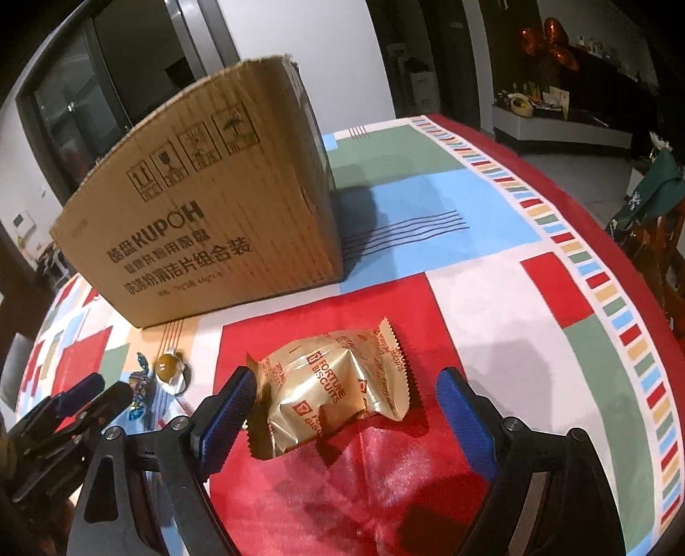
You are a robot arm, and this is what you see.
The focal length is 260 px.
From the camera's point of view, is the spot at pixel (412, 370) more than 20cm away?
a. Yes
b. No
b
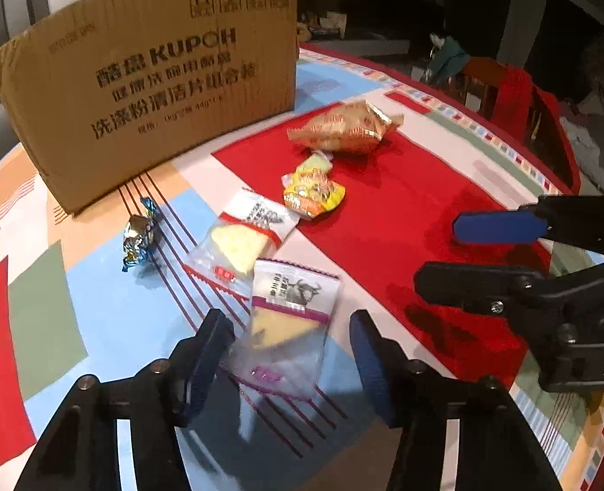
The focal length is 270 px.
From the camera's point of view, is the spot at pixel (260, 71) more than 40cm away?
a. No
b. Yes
a
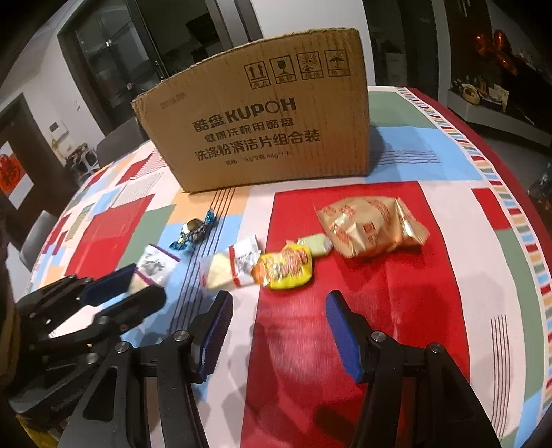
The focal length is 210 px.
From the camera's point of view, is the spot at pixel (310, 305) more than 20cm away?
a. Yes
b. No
b
